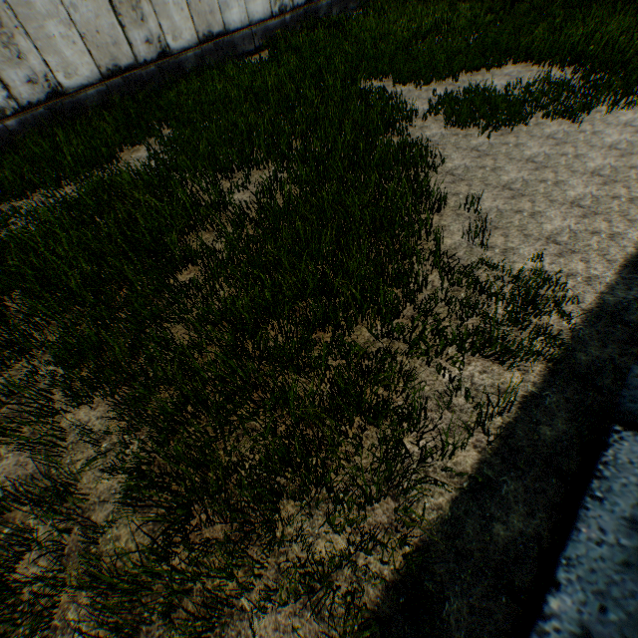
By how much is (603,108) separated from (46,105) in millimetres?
14061

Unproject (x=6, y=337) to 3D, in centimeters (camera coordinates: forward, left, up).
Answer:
(417, 409, -24)

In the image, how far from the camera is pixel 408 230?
4652 millimetres

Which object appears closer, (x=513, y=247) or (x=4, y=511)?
(x=4, y=511)

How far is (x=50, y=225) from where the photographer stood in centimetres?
562

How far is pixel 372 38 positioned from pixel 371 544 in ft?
45.0

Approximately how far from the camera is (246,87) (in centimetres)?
948

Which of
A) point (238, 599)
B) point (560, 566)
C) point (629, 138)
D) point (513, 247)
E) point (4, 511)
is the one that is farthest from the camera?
point (629, 138)

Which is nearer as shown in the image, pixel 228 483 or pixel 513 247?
pixel 228 483

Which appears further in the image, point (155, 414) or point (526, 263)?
point (526, 263)

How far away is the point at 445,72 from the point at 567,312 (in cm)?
820

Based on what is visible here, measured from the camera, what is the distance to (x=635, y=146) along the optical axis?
559 cm

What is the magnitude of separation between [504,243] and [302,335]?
10.5ft

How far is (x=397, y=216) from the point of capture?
180 inches

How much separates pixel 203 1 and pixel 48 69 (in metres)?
5.64

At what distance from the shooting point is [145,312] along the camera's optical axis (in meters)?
4.20

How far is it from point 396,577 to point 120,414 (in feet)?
9.76

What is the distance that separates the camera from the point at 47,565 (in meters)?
2.78

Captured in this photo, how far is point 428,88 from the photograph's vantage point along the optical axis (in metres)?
8.47

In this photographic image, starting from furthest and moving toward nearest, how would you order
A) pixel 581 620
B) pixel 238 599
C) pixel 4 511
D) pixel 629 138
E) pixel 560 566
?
pixel 629 138, pixel 4 511, pixel 238 599, pixel 560 566, pixel 581 620

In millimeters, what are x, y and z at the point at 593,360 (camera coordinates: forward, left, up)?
(3299, -2840, -428)

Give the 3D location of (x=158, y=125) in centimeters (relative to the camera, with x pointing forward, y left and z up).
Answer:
(880, 444, 535)

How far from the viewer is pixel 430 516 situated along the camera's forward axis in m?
2.65
